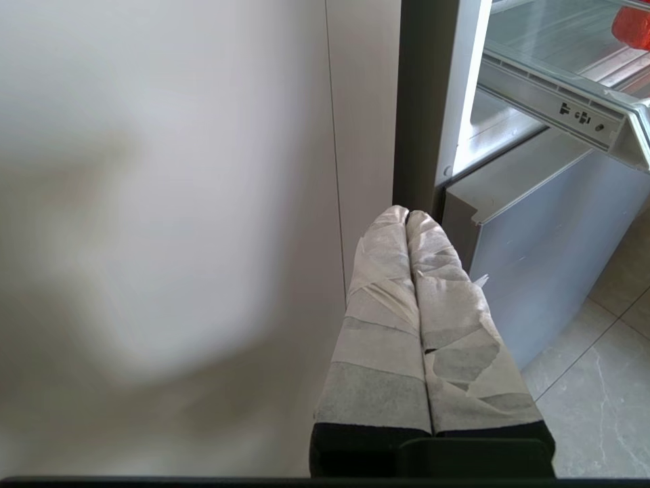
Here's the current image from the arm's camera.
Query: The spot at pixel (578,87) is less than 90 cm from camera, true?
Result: yes
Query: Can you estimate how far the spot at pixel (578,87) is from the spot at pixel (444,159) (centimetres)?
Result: 13.3 cm
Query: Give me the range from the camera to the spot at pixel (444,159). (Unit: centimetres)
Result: 43.2 cm
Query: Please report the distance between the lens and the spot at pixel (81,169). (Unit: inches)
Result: 10.3 in
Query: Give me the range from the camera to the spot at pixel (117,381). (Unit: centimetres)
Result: 39.4 cm
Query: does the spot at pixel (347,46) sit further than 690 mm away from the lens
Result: no
